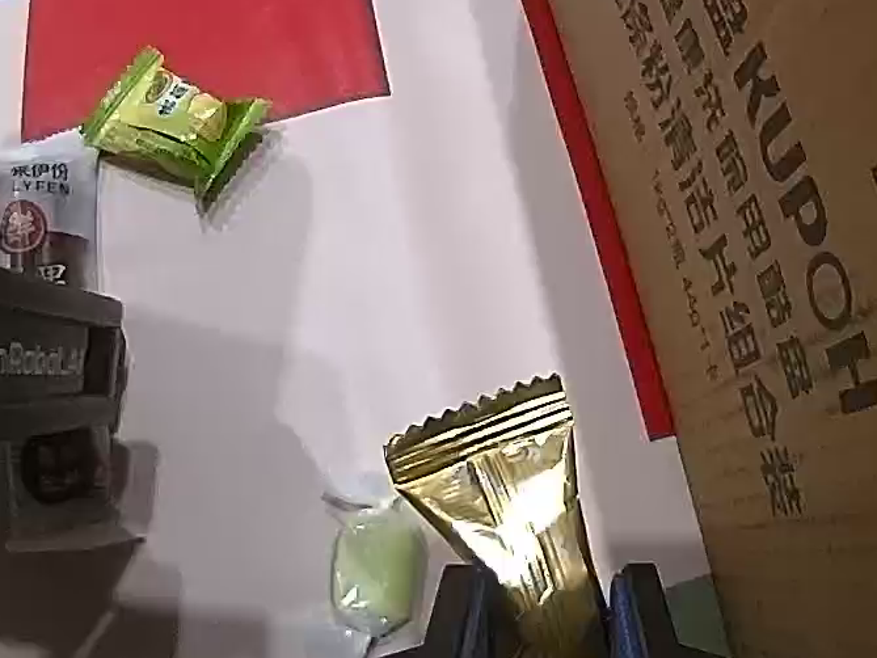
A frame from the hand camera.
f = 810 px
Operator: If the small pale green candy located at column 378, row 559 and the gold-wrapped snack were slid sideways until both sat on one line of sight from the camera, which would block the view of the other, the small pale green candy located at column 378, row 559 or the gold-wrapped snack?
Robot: the gold-wrapped snack
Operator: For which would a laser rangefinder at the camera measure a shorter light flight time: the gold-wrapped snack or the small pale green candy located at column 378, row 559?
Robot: the gold-wrapped snack
